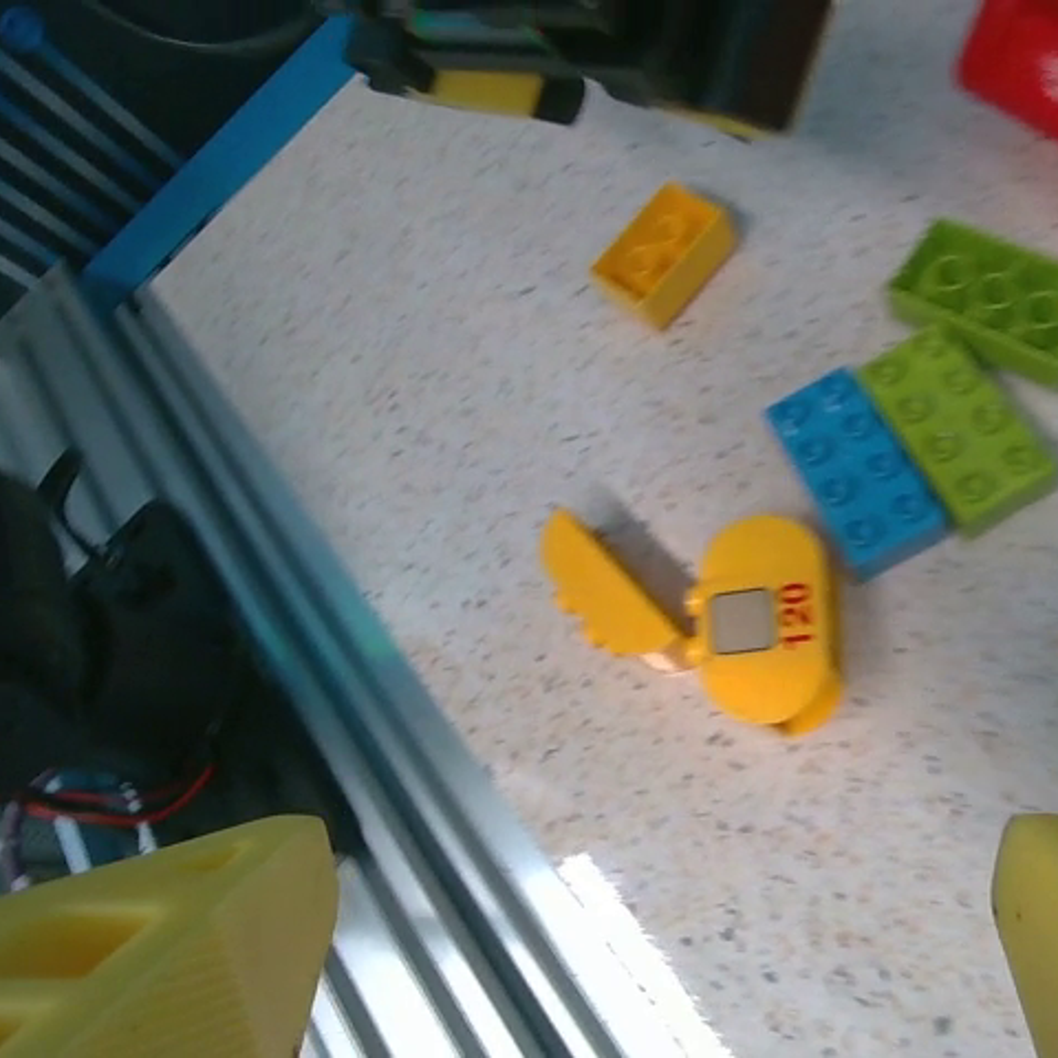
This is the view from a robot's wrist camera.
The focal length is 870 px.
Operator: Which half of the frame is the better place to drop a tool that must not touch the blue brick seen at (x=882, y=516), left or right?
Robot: left
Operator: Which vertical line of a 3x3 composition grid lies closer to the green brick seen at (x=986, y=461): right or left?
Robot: right
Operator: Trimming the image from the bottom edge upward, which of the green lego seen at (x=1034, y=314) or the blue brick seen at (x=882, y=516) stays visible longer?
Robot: the green lego
